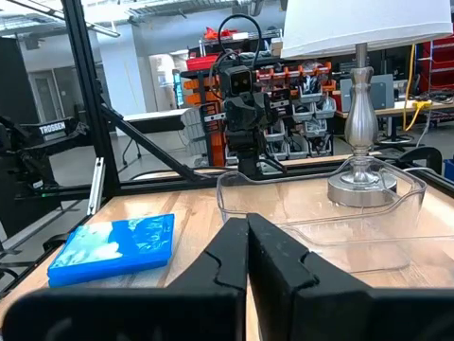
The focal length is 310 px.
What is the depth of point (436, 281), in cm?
34.9
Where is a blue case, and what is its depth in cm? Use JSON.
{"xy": [123, 246], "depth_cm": 45.7}
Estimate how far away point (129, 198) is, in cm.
77.3
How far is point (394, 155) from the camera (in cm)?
70.8
